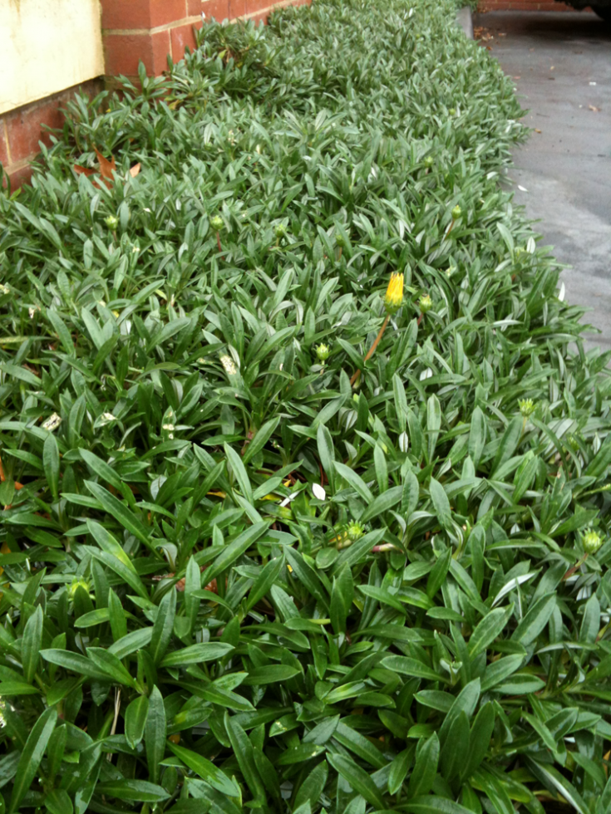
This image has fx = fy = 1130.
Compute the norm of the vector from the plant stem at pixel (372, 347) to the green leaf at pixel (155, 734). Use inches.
18.5
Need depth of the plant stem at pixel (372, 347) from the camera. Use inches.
45.1
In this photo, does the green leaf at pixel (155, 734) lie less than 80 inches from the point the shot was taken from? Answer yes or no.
yes
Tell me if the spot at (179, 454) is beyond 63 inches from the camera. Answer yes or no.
no
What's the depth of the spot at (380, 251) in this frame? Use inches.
51.7
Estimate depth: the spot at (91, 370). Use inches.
42.8
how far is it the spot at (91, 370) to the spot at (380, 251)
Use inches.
15.6
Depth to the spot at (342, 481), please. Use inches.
40.1
